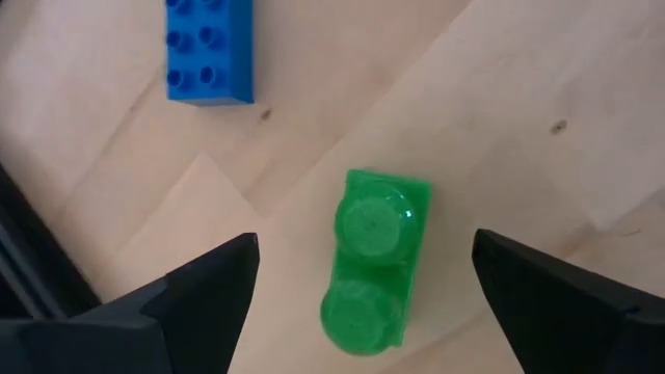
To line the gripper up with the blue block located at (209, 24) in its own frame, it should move 6.1 centimetres to the left and 7.2 centimetres up.
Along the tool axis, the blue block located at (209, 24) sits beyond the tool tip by 5.2 centimetres.
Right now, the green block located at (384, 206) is 1.5 centimetres from the gripper tips.
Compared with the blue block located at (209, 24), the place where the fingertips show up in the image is lower.
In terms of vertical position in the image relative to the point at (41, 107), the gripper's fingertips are further down.
